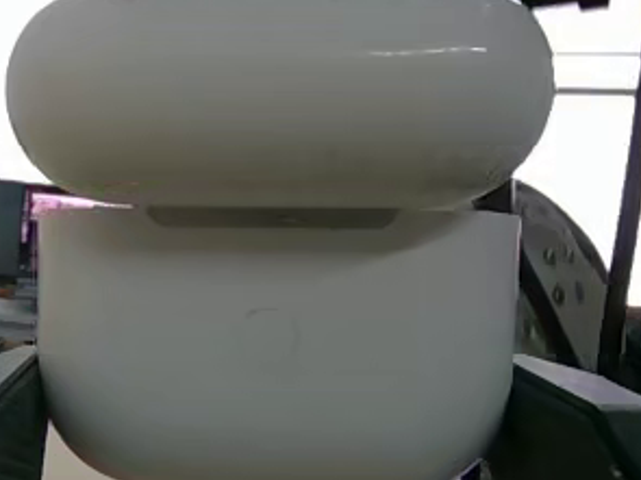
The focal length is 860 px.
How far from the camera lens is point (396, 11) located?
77 millimetres

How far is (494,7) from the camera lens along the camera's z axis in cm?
7.9

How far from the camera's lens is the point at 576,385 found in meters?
0.089

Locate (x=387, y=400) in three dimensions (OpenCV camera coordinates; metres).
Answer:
(0.007, 0.016, 0.086)

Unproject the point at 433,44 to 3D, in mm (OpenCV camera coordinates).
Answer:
(9, -16, 76)

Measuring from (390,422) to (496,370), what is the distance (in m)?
0.013

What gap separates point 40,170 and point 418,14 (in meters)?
0.037

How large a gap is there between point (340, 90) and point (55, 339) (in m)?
0.040

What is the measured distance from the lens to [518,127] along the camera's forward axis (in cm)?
7.9

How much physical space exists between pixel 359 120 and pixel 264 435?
1.29 inches

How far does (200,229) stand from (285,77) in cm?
1.9

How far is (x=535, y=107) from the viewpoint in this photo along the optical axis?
3.12 inches

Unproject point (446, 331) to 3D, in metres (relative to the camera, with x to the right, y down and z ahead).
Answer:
(0.012, 0.009, 0.087)

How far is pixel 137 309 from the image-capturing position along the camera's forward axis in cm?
8.6

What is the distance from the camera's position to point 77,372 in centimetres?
8.6

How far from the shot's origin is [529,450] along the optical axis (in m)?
0.088

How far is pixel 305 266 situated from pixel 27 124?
0.030 metres

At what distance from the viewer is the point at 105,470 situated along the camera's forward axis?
0.089m
